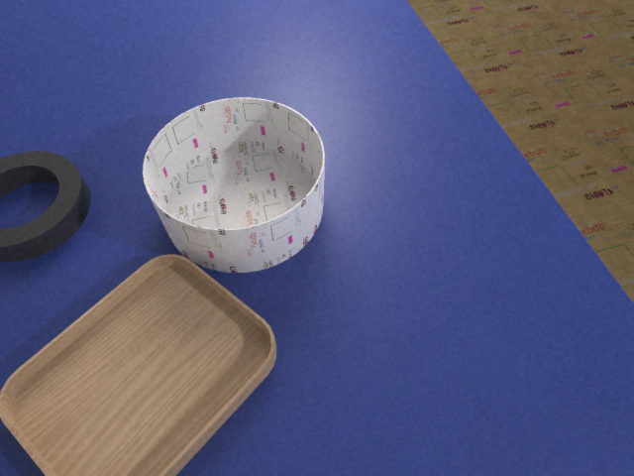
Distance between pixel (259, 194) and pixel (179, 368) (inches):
7.2
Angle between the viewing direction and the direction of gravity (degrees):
35
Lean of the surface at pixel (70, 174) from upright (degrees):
90
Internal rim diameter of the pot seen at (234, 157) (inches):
6.0
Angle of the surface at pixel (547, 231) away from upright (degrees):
90
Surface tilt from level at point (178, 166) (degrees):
88
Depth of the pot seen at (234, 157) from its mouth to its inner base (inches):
2.5
